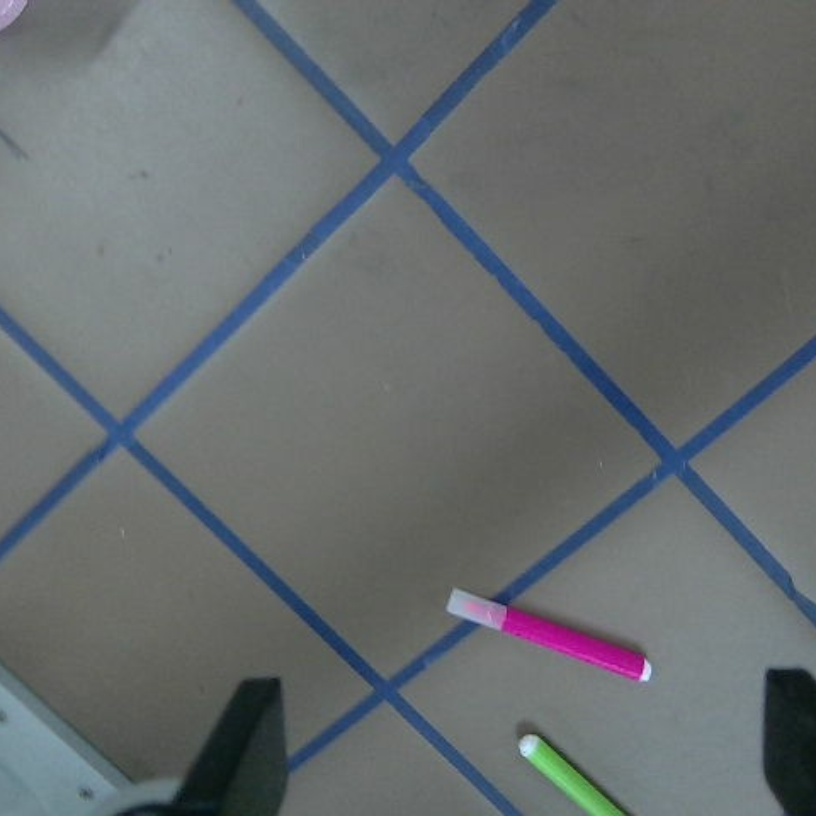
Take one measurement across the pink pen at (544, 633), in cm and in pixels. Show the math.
Physical span ≈ 13.3 cm
Edges: (448, 599), (650, 672)
Apparent span = √((650 − 448)² + (672 − 599)²) = 215 px
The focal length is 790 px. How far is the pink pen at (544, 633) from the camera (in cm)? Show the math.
Distance from the camera = focal length × physical span ÷ apparent span = 790 × 13.3 ÷ 215 = 48.9 cm
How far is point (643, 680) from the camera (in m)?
0.503
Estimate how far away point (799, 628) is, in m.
0.486
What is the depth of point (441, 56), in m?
0.426
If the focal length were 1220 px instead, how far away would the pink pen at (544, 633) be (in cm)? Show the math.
Distance from the camera = focal length × physical span ÷ apparent span = 1220 × 13.3 ÷ 215 = 75.5 cm
